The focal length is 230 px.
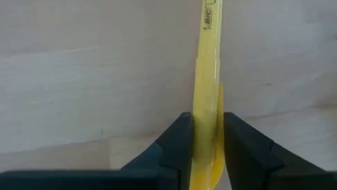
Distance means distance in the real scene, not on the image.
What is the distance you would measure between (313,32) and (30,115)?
15.1 centimetres

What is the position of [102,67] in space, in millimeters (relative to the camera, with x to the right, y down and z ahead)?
(-32, -14, 114)

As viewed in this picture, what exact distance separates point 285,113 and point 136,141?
76 millimetres

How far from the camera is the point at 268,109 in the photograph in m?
0.11

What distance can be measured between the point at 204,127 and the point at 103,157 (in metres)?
0.05

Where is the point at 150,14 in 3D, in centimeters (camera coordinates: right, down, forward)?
(-0.9, -4.2, 11.7)

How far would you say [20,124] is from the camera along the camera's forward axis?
11.1 cm

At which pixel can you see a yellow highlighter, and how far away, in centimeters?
(209, 44), 10.3 centimeters

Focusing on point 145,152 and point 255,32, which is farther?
point 255,32

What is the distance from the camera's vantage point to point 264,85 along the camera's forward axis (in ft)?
0.37

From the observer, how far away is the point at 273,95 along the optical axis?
0.11 metres

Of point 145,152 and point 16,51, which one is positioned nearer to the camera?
point 145,152

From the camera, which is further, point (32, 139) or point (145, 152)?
point (32, 139)

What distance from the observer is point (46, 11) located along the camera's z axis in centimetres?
11.7

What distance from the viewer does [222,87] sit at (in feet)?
0.36

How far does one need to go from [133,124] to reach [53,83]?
0.140ft

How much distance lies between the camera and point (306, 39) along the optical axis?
0.12 m

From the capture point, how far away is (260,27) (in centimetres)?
11.7
